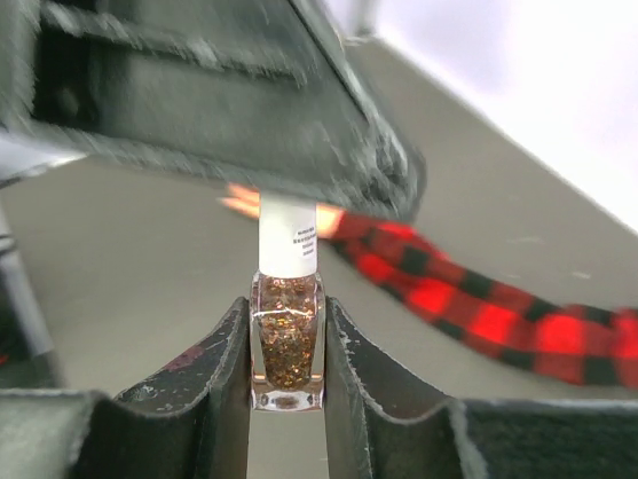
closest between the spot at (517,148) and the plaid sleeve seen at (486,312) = The plaid sleeve seen at (486,312)
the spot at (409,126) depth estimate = 28.6 in
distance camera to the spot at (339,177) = 3.6 in
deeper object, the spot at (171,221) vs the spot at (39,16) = The spot at (171,221)
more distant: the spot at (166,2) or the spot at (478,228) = The spot at (478,228)
